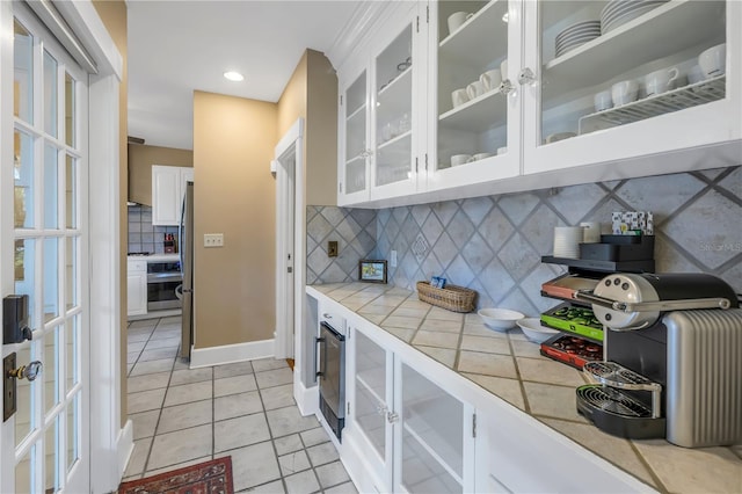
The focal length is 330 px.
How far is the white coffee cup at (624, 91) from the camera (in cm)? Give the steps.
Edge pixels: (610, 93), (638, 93)
Actual size ≈ 6.8 cm
Size in pixels = 638 - 610 = 28 px
Distance = focal length × actual size / size in pixels = 330 × 6.8 / 28 = 80.1 cm
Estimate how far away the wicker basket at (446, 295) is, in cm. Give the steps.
Edge pixels: (416, 289), (476, 303)
Actual size ≈ 29.7 cm
Size in pixels = √((476 - 416)² + (303 - 289)²) = 62 px
Distance = focal length × actual size / size in pixels = 330 × 29.7 / 62 = 158.1 cm
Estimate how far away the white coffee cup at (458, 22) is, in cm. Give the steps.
Edge pixels: (449, 33), (470, 12)
Actual size ≈ 11.8 cm
Size in pixels = √((470 - 449)² + (33 - 12)²) = 30 px
Distance = focal length × actual size / size in pixels = 330 × 11.8 / 30 = 129.8 cm
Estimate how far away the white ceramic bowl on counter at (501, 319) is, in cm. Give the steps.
Edge pixels: (477, 311), (524, 317)
Actual size ≈ 18.8 cm
Size in pixels = √((524 - 477)² + (317 - 311)²) = 47 px
Distance = focal length × actual size / size in pixels = 330 × 18.8 / 47 = 132.0 cm
